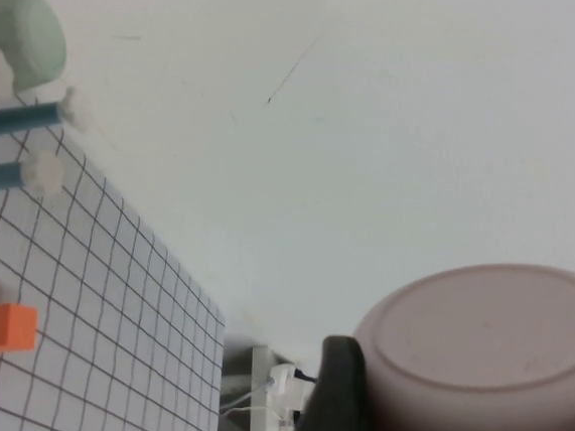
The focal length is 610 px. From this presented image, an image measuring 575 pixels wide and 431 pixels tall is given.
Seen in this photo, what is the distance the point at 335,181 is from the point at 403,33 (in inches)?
8.56

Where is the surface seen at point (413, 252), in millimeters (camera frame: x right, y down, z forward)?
(175, 51, 848)

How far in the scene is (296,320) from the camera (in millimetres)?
1019

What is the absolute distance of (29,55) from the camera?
418mm

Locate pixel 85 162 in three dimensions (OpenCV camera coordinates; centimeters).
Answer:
(-24.1, -6.3, 73.9)

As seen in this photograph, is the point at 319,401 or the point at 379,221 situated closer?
the point at 319,401

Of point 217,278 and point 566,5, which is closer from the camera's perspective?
point 566,5

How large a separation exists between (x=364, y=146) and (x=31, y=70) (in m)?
0.372

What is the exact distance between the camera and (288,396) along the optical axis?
1.057 m

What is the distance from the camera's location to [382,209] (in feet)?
2.556

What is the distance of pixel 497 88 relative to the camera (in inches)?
24.10

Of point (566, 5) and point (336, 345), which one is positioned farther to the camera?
point (566, 5)

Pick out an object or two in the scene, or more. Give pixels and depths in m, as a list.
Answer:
- pale green cup (14, 36): 0.410 m

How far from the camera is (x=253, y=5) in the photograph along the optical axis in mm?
543

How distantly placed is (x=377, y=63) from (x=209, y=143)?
0.211 meters

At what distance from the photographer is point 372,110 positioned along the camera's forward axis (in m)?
0.643

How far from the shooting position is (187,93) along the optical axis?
0.636 metres

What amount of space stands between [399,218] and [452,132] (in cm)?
16.0
